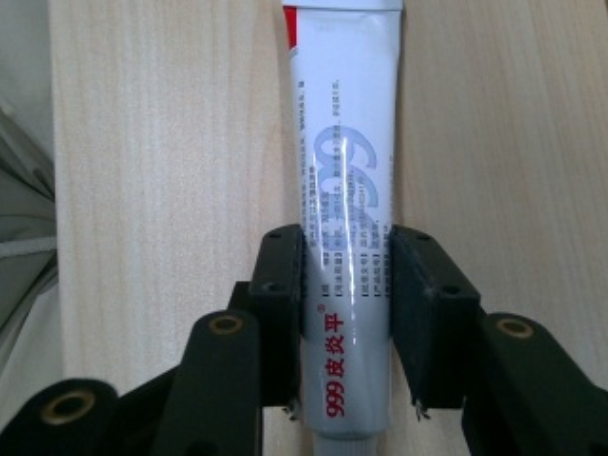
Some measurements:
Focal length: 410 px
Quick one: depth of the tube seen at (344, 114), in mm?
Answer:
89 millimetres.
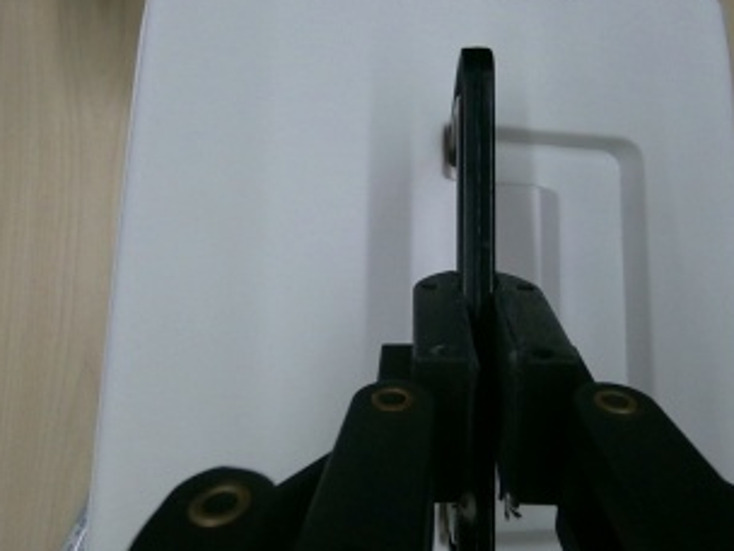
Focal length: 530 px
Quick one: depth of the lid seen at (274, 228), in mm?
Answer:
147 millimetres.
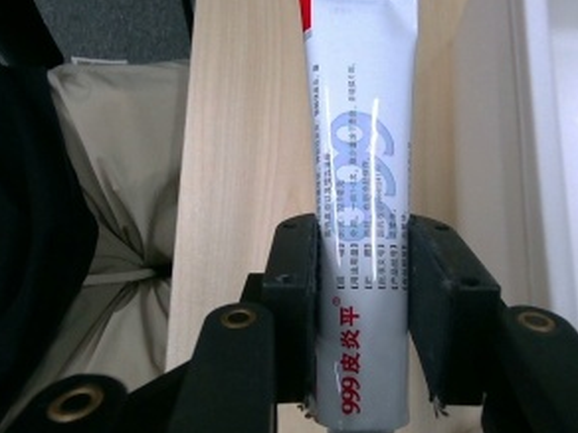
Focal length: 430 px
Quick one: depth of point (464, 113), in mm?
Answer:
250 millimetres.
